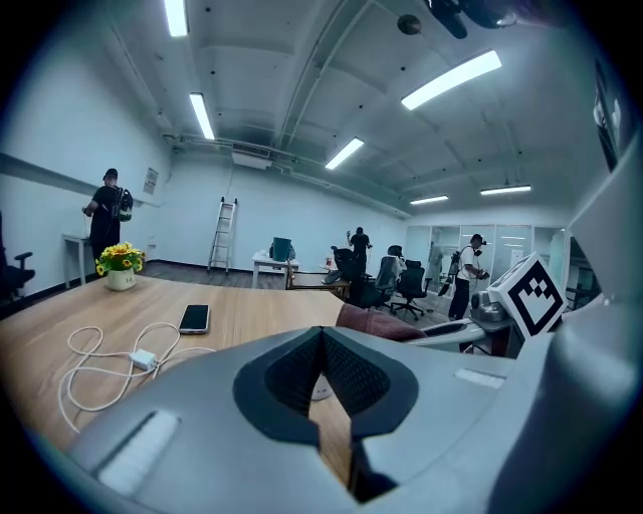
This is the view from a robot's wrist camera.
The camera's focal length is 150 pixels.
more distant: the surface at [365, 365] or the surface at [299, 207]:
the surface at [299, 207]
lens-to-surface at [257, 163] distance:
3.2 m
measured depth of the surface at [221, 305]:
0.5 m
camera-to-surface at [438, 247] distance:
4.5 m
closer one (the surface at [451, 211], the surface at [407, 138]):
the surface at [407, 138]
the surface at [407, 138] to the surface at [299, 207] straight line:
3.2 m
